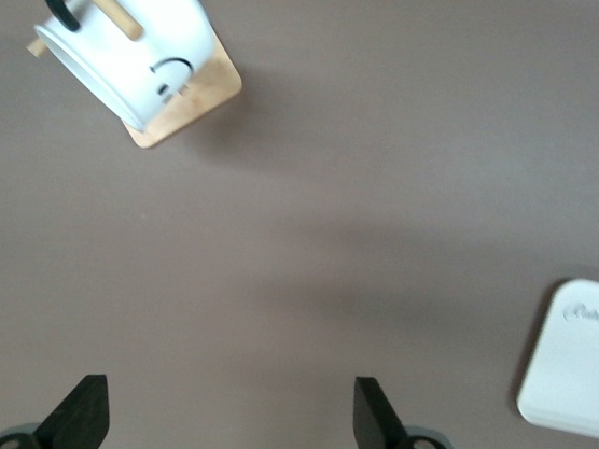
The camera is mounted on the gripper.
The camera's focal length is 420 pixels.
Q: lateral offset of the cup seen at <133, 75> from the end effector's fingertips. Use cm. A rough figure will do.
7 to the left

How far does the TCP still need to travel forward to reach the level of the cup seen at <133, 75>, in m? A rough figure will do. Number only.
0.13

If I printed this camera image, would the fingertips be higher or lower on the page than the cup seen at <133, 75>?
lower

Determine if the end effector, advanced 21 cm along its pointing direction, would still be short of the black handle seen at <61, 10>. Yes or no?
no

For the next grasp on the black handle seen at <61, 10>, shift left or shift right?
left

